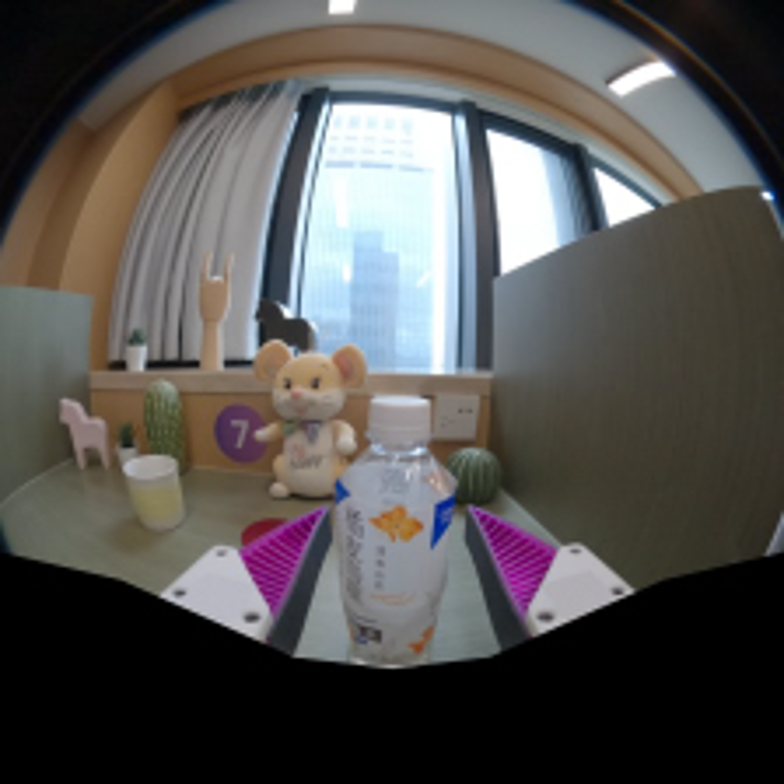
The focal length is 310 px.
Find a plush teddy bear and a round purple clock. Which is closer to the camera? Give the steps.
Plush teddy bear: pixel (309, 390), depth: about 45.4 cm
Round purple clock: pixel (236, 425), depth: about 54.2 cm
Comparison: 45.4 < 54.2
Answer: plush teddy bear
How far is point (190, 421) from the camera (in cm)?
52.7
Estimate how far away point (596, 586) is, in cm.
6.3
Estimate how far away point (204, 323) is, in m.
0.602
